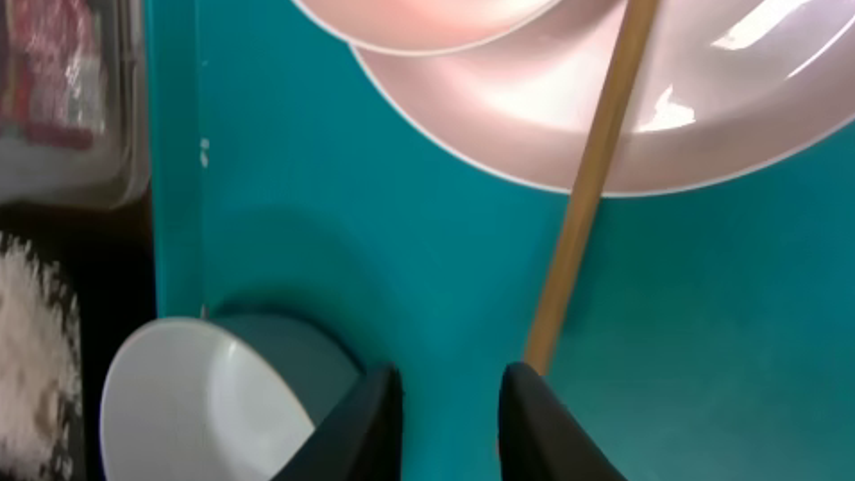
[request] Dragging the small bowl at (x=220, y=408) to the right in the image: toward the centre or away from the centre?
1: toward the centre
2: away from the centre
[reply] 1
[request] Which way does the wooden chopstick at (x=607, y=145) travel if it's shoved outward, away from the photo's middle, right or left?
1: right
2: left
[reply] 1
